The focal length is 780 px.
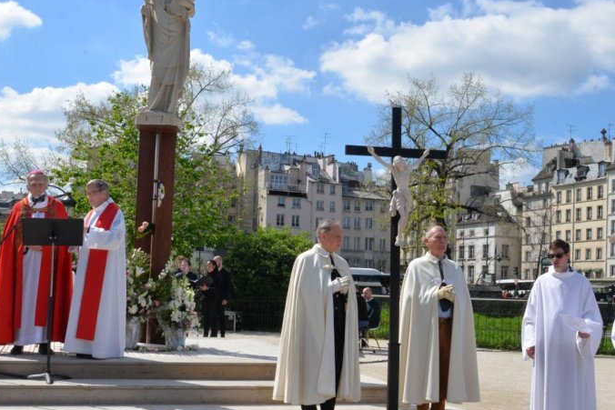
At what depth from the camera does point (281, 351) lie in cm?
798

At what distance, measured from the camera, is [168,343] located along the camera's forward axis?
424 inches

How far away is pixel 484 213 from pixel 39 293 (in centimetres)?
3674

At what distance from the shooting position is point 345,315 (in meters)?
7.98

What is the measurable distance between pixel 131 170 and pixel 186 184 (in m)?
2.28

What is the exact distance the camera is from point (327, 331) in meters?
7.77

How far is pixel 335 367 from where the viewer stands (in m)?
7.75

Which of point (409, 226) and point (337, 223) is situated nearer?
point (337, 223)

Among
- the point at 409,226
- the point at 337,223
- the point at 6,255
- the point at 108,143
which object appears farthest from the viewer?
the point at 409,226

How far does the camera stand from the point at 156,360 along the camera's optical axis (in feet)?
30.8

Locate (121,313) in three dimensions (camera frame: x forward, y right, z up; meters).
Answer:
(9.33, -2.28, -1.32)

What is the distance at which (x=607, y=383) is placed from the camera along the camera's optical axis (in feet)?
51.7

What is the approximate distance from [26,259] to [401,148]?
475 cm

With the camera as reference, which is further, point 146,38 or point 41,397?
point 146,38

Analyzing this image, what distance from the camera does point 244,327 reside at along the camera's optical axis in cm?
2510

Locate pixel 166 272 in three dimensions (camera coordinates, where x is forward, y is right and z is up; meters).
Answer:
(10.91, -2.01, -0.96)

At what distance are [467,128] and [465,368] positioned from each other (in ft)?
108

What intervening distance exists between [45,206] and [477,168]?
36.7 m

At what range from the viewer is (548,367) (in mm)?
9034

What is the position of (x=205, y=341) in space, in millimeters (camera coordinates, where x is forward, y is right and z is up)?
(13957, -1867, -2487)

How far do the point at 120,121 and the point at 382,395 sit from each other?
25148 mm

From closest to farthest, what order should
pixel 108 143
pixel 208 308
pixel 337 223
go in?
pixel 337 223
pixel 208 308
pixel 108 143

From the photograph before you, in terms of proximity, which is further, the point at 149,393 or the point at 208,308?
the point at 208,308
